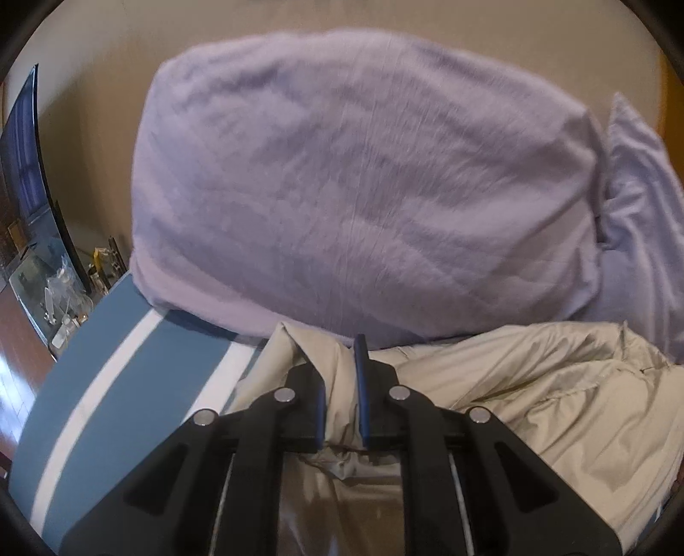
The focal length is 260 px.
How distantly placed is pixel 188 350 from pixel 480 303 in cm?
29.5

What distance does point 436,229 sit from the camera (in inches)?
7.42

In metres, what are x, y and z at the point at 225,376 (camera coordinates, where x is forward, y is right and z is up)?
(0.231, -0.115, -0.095)

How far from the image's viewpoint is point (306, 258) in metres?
0.213

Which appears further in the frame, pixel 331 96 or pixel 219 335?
pixel 219 335

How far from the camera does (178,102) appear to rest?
199mm

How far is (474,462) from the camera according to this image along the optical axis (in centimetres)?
5.1

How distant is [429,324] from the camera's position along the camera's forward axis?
233 mm

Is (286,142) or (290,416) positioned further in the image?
(286,142)

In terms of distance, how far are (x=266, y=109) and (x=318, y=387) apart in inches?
8.09

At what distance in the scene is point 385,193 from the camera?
0.187 m

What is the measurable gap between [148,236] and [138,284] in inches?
3.06

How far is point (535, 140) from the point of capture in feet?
0.490

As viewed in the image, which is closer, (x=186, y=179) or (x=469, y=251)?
(x=469, y=251)

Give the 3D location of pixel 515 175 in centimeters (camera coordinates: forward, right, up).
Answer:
(16.8, 14.3, 8.5)

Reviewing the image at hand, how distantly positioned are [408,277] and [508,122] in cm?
15.8

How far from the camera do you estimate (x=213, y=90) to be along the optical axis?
182mm

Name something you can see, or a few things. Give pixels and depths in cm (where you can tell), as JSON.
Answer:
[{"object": "dark screen", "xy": [26, 171]}, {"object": "big lilac pillow", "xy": [364, 184], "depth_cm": 18.6}, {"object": "beige garment", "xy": [535, 385]}]
